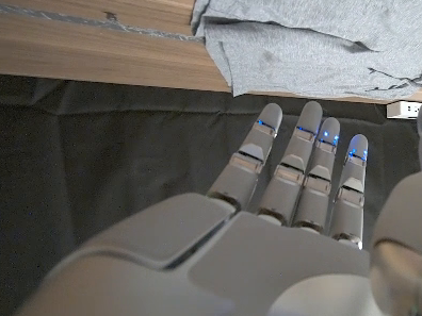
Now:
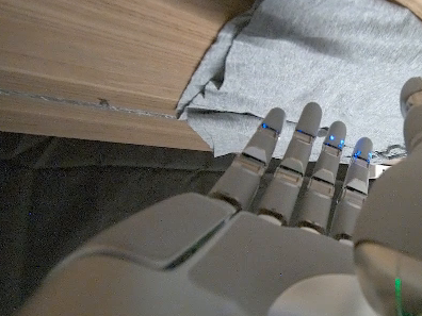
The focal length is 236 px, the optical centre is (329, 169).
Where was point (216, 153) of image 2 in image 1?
[235, 92]
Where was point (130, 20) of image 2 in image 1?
out of view
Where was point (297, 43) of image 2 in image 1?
out of view
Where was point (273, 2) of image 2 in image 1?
out of view
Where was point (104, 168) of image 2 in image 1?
[125, 113]
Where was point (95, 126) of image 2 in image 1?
[107, 59]
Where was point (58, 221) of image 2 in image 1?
[91, 167]
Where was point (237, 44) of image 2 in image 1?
out of view
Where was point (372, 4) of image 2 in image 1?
out of view
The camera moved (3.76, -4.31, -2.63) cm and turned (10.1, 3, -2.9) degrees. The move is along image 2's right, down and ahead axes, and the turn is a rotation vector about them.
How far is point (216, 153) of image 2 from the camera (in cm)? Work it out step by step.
Match in image 1: (235, 92)
Lens distortion: small, but non-square pixels can throw off triangulation
Depth ≈ 57.2 cm
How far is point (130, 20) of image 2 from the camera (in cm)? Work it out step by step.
Match in image 1: out of view, so can't triangulate
Depth ≈ 16.6 cm
